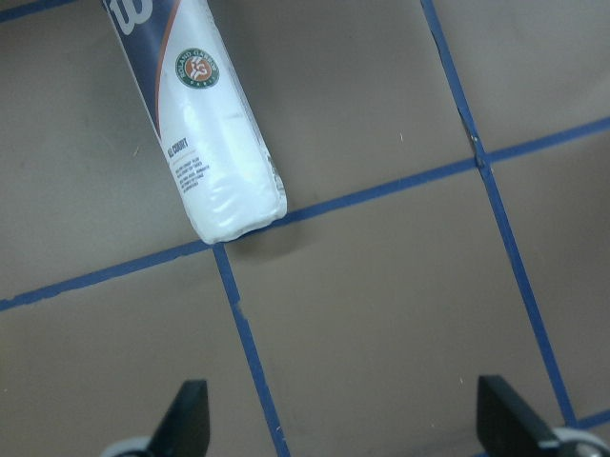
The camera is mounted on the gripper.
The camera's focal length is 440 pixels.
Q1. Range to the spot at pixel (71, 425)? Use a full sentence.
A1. The range from the camera to the spot at pixel (71, 425) is 36.3 cm.

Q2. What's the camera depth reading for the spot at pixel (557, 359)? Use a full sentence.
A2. The camera is separated from the spot at pixel (557, 359) by 37.4 cm.

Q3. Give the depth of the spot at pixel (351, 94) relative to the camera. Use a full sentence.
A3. The distance from the camera to the spot at pixel (351, 94) comes out to 38.2 cm.

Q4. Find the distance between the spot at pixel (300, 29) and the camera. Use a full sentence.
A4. The picture puts the spot at pixel (300, 29) at a depth of 38.4 cm.

